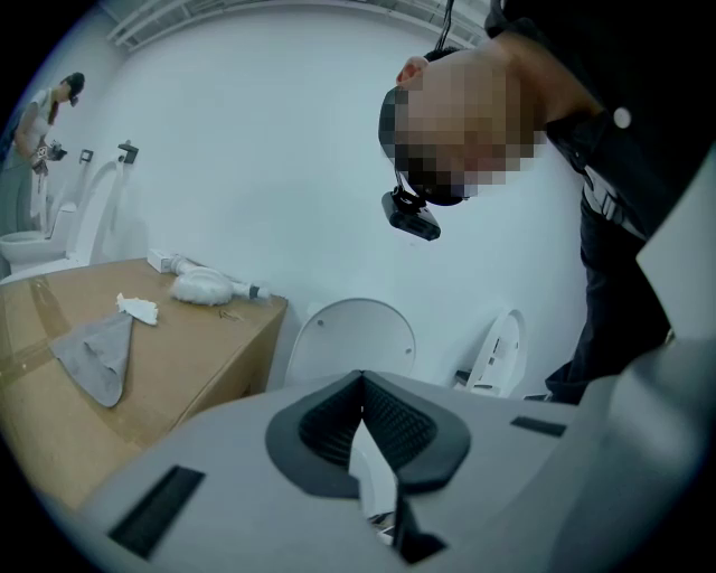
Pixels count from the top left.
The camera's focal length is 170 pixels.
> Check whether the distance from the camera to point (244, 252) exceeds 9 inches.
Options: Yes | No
Yes
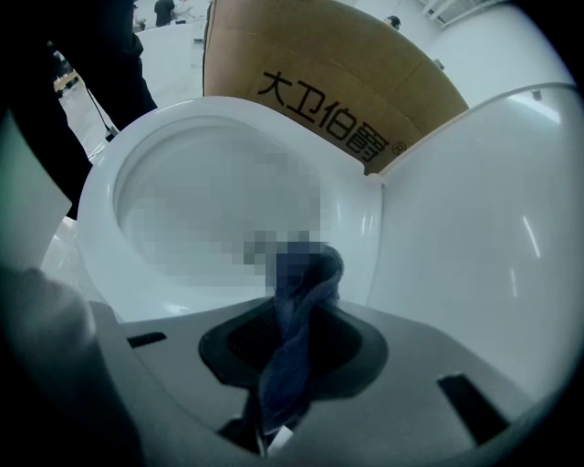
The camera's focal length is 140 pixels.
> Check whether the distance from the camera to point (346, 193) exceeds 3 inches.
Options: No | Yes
Yes
